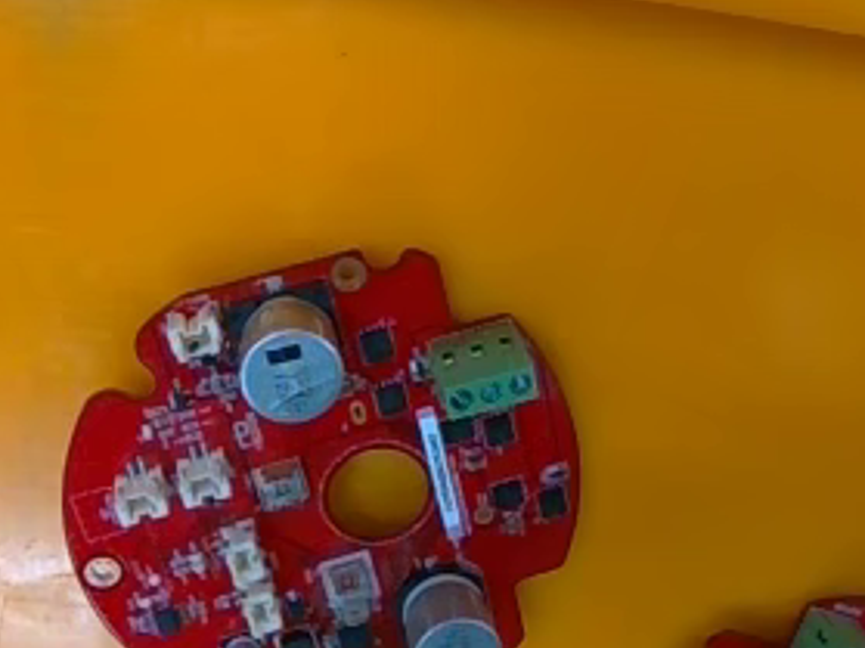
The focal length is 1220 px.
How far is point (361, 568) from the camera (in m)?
0.225
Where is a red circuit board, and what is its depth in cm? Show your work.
Pixel: (516, 500)
Opposite edges: (71, 557), (567, 419)
Size in pixels = √((567 − 71)² + (557 − 419)²) = 515 px
Real size ≈ 9.1 cm
Depth = focal length × real size / size in pixels = 1220 × 9.1 / 515 = 21.6 cm
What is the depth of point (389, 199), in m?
0.205
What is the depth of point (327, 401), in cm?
19.3
